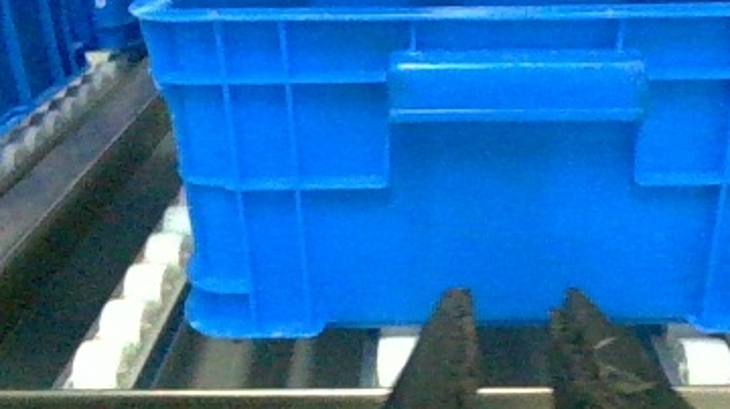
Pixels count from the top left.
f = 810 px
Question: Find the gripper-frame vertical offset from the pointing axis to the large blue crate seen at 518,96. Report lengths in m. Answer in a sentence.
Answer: Move the gripper 0.069 m down.

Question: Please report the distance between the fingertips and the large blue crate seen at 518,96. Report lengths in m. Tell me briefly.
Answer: 0.230 m away.

